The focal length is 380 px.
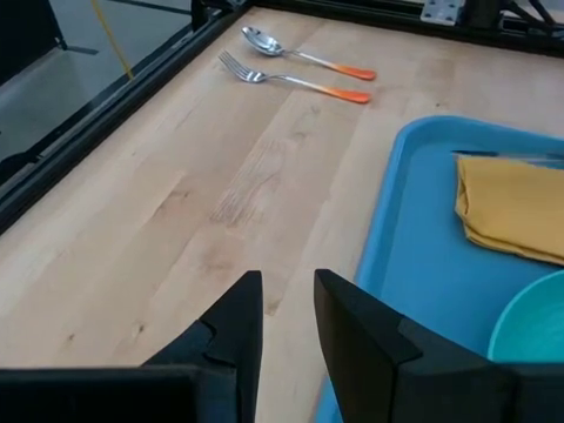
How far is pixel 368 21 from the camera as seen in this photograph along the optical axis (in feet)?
2.077

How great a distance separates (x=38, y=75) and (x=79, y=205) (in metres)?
2.429

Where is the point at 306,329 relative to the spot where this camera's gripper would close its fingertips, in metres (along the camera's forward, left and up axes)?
(0.177, -0.017, -0.068)

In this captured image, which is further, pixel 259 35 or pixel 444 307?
pixel 259 35

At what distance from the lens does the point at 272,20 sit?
0.636m

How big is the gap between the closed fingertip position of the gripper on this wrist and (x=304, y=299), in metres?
0.200

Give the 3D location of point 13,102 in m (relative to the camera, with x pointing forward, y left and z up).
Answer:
(2.024, 1.524, 0.618)

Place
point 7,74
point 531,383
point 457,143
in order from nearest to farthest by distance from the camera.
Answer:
point 531,383
point 457,143
point 7,74

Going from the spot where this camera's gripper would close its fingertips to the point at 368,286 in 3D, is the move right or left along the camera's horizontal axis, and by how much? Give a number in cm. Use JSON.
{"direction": "right", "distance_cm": 6.4}

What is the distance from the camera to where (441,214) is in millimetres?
367

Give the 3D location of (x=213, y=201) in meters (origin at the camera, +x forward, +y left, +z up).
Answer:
(0.366, 0.067, 0.010)

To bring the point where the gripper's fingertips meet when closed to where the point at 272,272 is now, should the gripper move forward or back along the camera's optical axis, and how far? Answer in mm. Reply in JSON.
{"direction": "forward", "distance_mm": 208}

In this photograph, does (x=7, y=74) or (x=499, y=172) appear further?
(x=7, y=74)

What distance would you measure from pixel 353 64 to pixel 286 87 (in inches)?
4.57

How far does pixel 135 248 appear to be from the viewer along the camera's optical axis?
12.77 inches

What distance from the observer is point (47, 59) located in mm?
2353

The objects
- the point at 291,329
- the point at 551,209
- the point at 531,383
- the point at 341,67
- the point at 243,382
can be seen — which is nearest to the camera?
the point at 531,383

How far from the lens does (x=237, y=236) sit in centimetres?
34.0

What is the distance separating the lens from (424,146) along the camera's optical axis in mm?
430

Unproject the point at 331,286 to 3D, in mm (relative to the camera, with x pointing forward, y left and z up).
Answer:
(94, -12, -18)

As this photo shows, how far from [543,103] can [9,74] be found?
8.628 ft

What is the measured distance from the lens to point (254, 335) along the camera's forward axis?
0.262ft

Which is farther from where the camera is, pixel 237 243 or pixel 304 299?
pixel 237 243

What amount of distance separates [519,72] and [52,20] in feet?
9.160

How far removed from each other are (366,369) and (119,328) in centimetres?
25.6

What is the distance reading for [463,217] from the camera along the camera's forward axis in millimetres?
357

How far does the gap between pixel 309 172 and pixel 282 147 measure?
47mm
